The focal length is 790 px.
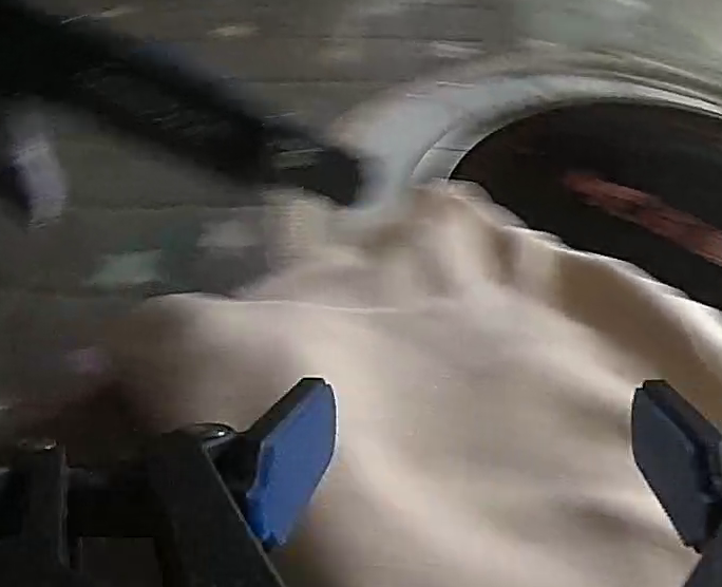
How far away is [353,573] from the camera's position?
18.2 centimetres

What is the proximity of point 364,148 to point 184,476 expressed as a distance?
28.1 centimetres

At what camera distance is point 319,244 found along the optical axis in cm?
30.0

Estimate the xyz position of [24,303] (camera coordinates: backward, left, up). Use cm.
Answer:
(-27.4, 12.6, -0.6)

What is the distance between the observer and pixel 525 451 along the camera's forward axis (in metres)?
0.212

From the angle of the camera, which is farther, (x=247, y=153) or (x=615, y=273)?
(x=615, y=273)

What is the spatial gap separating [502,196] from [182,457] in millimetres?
262

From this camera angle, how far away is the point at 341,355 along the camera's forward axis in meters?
0.231

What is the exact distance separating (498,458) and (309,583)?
0.207 feet

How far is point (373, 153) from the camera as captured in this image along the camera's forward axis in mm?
353

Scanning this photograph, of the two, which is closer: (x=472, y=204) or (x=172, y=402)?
(x=172, y=402)

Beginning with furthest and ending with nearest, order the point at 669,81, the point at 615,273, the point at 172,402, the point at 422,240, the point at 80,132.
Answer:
the point at 669,81 → the point at 80,132 → the point at 422,240 → the point at 615,273 → the point at 172,402

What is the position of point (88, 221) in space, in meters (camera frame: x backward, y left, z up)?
(-0.309, 0.113, 0.027)

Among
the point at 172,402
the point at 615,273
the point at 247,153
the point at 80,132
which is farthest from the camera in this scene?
the point at 80,132

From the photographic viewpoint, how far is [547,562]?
0.613ft

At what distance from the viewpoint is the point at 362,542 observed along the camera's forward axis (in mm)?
189

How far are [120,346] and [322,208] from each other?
118 millimetres

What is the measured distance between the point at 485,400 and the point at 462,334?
25 millimetres

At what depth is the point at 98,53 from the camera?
16.1 cm

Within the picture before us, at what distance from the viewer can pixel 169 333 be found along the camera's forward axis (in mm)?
225

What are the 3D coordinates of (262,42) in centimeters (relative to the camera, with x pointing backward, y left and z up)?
(-43.2, 5.9, 14.1)

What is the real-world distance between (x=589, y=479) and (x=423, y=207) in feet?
0.436

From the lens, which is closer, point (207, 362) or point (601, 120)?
point (207, 362)
